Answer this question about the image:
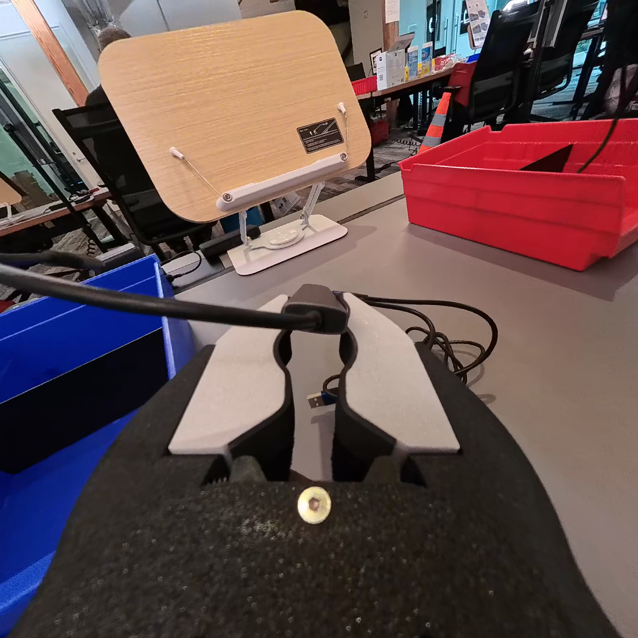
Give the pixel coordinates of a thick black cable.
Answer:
(138, 297)

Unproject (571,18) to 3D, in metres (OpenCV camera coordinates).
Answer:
(2.140, -2.555, 2.273)

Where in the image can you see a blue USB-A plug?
(319, 400)

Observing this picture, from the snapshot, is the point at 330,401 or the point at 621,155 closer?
the point at 330,401

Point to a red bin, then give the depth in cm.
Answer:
(517, 193), 30.4 cm

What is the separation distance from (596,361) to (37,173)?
20.347 feet

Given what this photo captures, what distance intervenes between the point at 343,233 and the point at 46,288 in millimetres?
488

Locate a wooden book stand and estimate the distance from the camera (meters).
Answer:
(228, 114), 0.377 meters

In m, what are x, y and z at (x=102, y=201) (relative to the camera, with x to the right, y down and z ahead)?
(-1.510, -0.816, 1.864)

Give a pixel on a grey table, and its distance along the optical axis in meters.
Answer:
(517, 379), 0.222 meters

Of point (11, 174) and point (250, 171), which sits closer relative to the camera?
point (250, 171)

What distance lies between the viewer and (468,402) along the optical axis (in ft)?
0.240

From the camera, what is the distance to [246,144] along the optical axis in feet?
1.267

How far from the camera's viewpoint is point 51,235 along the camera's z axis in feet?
5.940

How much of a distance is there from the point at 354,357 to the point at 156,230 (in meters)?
1.910

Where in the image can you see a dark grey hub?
[322,312]

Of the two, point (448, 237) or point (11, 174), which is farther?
point (11, 174)

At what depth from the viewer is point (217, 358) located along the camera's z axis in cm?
8.8

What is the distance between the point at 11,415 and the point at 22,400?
17 mm

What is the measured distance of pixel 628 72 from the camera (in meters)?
1.307

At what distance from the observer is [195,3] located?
4632 mm

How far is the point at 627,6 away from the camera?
1217 mm

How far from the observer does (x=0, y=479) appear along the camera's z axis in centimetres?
24.1
